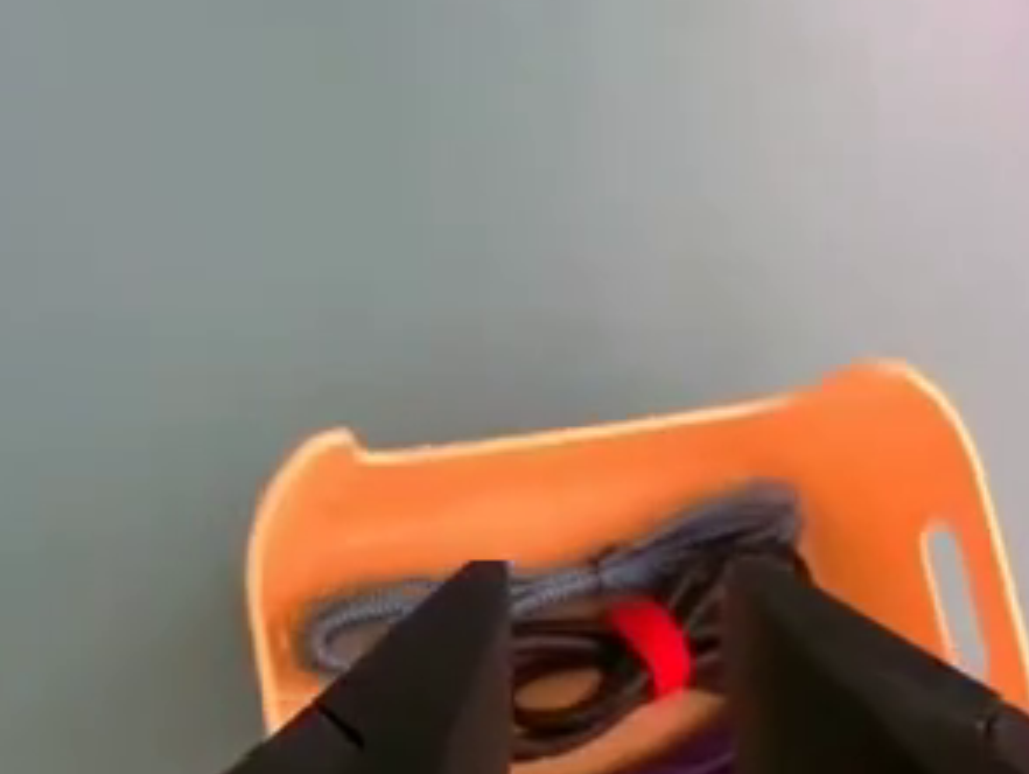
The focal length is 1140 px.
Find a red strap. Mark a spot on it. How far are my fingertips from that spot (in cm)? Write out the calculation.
Where the fingertips would meet: at (646, 621), depth ≈ 10.9 cm
Red strap: at (638, 614), depth ≈ 33.1 cm
Forward = object depth - fingertip depth = 33.1 - 10.9 = 22.2 cm
Right of the fingertips ≈ 1.9 cm
Down from the fingertips ≈ 3.6 cm
Distance = sqrt(forward^2 + right^2 + down^2) = sqrt(22.2^2 + 1.9^2 + 3.6^2) = 22.6 cm
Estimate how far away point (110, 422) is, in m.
0.316
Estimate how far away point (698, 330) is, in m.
0.391
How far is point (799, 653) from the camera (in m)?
0.083
